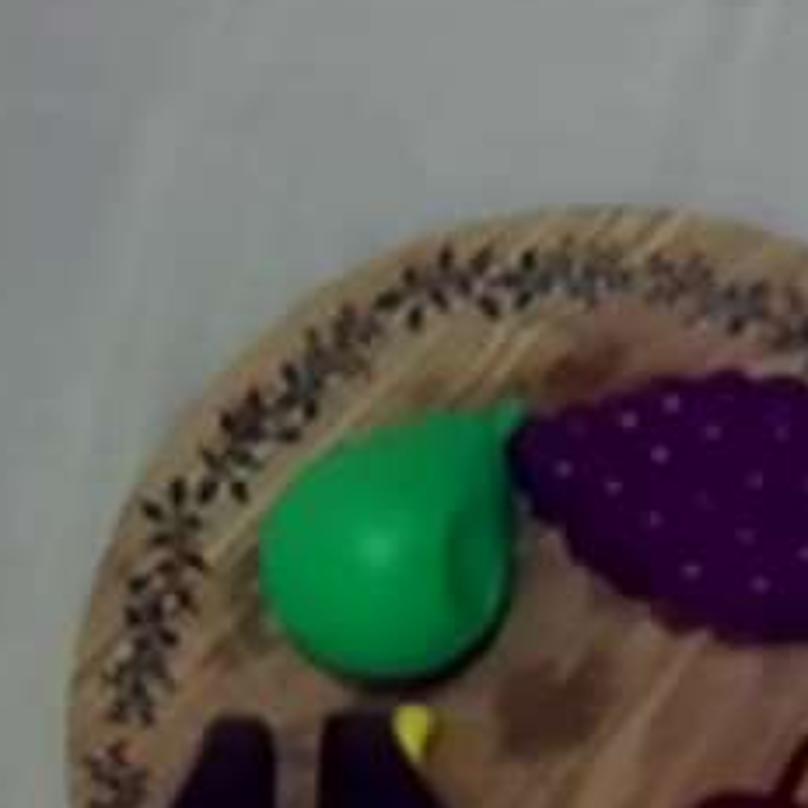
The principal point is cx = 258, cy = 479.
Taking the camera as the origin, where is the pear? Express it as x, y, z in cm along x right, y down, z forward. 3.5, 1.7, 36.3
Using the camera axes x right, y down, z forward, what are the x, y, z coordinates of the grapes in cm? 12.3, 0.7, 34.0
